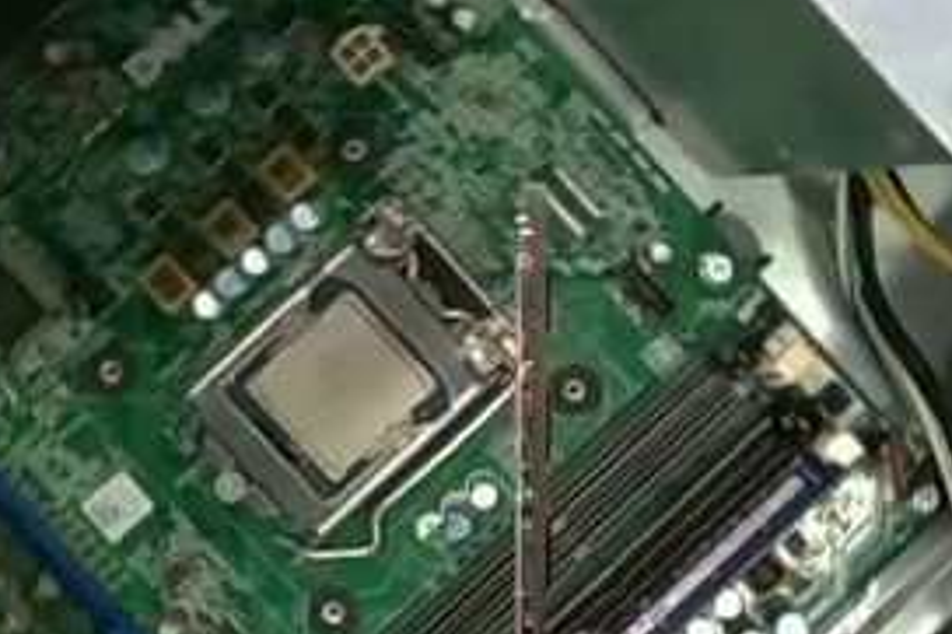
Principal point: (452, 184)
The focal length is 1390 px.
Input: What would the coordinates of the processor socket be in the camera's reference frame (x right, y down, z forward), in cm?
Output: -1.8, 4.1, 31.4
